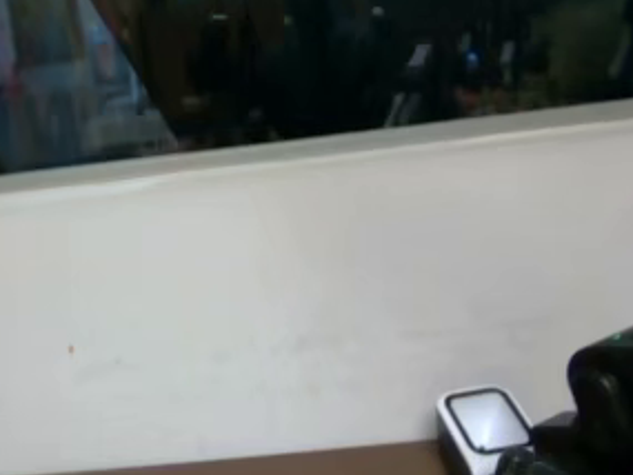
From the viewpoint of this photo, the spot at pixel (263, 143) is 795 millimetres away.
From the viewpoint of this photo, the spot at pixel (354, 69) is 786 millimetres away.
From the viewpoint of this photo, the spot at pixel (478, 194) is 820 millimetres away.
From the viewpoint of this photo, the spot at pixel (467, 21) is 787 millimetres away.
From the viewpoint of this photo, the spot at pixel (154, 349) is 827 millimetres away.
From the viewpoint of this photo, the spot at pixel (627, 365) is 477 millimetres away.
